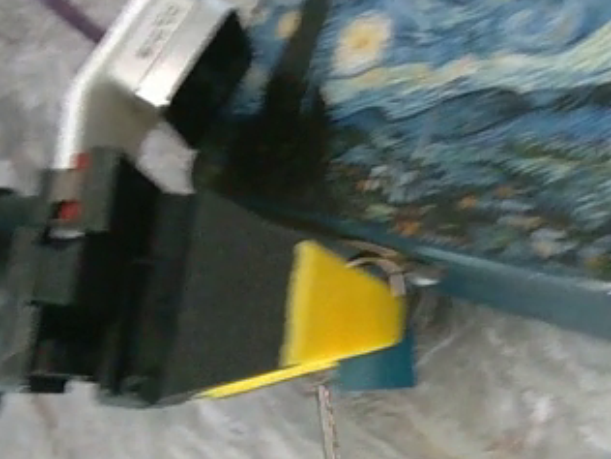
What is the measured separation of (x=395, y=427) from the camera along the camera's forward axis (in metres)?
0.270

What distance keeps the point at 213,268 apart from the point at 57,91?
0.383m

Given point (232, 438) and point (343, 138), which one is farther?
point (232, 438)

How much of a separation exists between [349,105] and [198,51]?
48 millimetres

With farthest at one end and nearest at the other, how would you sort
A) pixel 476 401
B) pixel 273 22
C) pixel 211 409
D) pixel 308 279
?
1. pixel 211 409
2. pixel 273 22
3. pixel 476 401
4. pixel 308 279

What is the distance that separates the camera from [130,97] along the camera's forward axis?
232 millimetres

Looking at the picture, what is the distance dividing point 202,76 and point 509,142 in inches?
3.95

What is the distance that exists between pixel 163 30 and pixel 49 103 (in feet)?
1.139

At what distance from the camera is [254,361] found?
0.206 m

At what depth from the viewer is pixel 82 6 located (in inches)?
22.56

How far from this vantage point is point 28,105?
57.1cm

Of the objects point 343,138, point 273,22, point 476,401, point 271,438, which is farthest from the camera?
point 271,438

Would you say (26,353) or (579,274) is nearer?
(579,274)

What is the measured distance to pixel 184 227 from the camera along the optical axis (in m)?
0.221

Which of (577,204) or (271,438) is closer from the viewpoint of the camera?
(577,204)

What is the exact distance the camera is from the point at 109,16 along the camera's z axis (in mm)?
538

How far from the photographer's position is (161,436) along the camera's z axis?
0.347 meters

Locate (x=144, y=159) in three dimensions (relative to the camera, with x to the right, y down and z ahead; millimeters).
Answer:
(-93, -40, 440)

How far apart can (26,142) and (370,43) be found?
1.244 ft

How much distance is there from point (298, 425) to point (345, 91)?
0.136 metres

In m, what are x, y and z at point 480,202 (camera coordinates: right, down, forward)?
(0.045, -0.007, 0.190)

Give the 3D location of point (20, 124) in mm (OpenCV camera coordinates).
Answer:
(-209, -77, 565)

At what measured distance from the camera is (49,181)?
20.7cm
